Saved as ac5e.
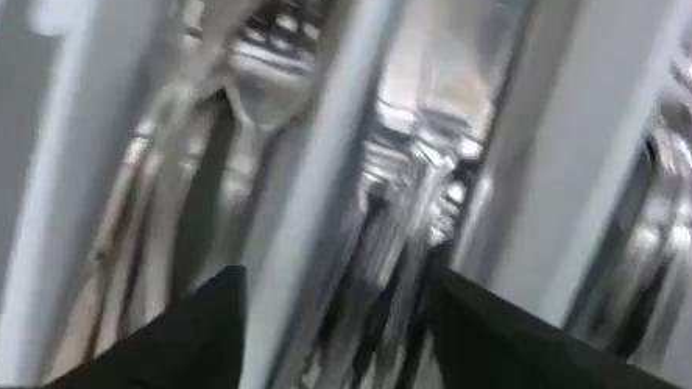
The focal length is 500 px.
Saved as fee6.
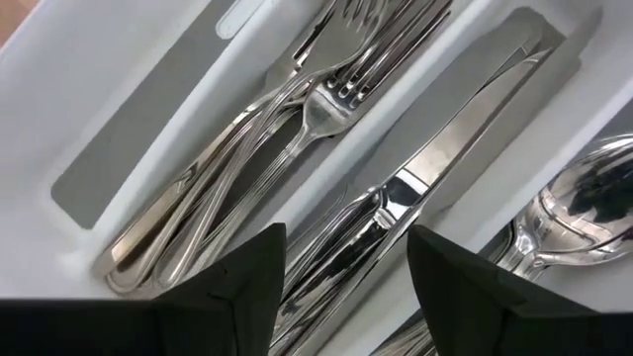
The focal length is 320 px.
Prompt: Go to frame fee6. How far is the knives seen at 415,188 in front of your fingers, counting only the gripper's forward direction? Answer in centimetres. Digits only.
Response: 3.7

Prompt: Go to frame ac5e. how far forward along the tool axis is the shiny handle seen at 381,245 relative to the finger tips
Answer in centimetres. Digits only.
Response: 2.2

